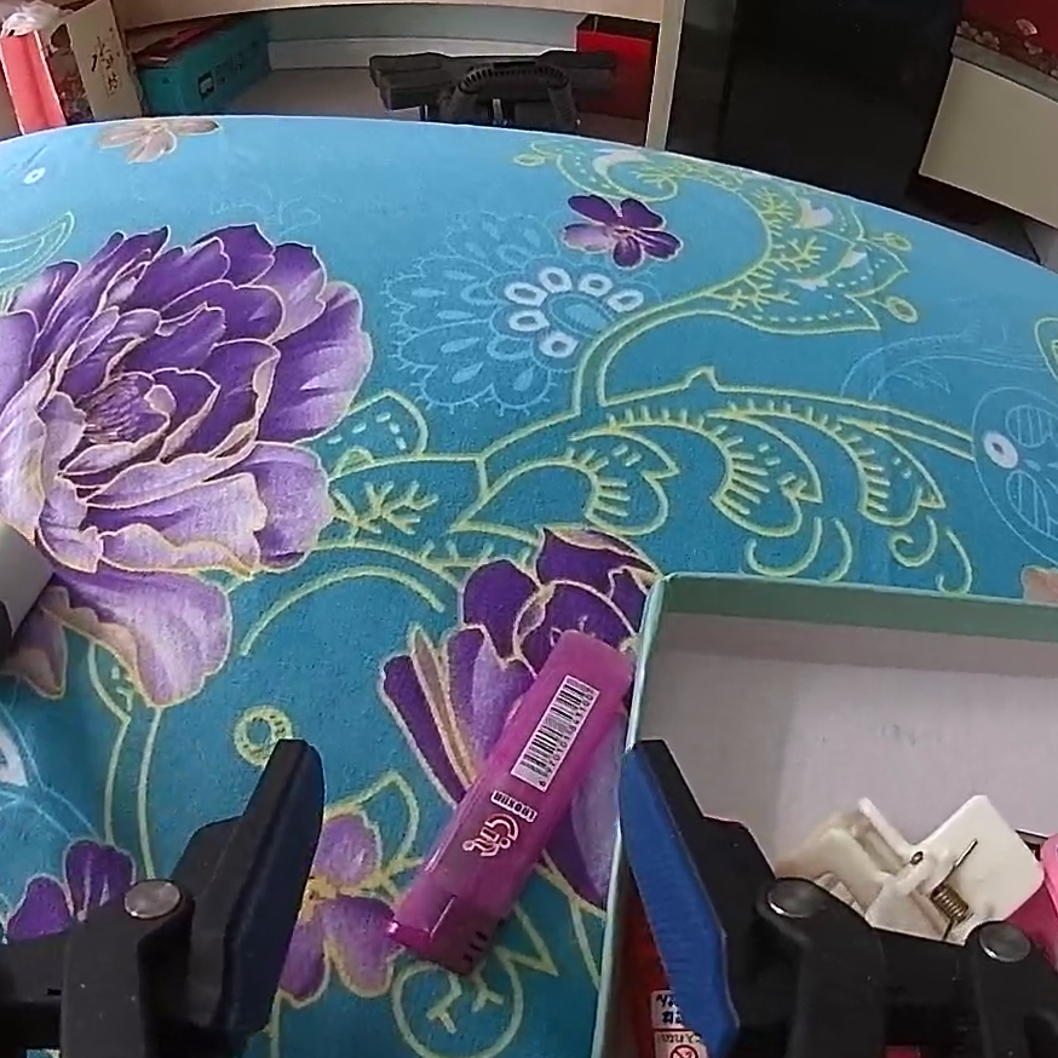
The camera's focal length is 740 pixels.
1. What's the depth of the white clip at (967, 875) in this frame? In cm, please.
9.9
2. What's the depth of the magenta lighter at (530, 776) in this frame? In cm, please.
15.0
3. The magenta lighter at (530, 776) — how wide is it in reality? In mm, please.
19
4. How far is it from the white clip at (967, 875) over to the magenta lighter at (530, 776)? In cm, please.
9.0
